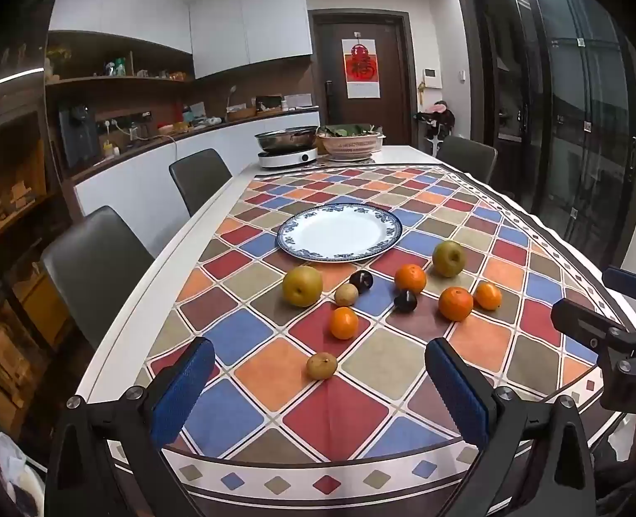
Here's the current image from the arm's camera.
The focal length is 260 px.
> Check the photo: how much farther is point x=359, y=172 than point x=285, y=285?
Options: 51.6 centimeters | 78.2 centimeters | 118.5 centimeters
51.6 centimeters
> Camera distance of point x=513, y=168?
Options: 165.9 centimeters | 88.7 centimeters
165.9 centimeters
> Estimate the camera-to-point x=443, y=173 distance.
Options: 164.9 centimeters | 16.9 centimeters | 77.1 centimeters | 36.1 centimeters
77.1 centimeters
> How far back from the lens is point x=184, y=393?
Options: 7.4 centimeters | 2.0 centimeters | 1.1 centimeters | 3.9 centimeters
7.4 centimeters
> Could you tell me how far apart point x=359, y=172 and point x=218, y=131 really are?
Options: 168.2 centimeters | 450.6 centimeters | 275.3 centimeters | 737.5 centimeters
168.2 centimeters
